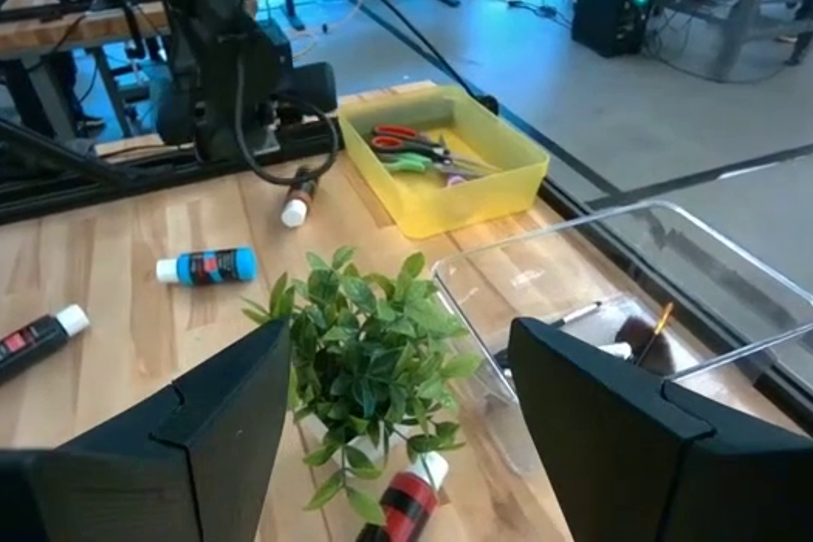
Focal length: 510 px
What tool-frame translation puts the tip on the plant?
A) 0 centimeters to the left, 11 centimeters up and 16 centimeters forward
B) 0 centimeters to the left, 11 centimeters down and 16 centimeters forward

B)

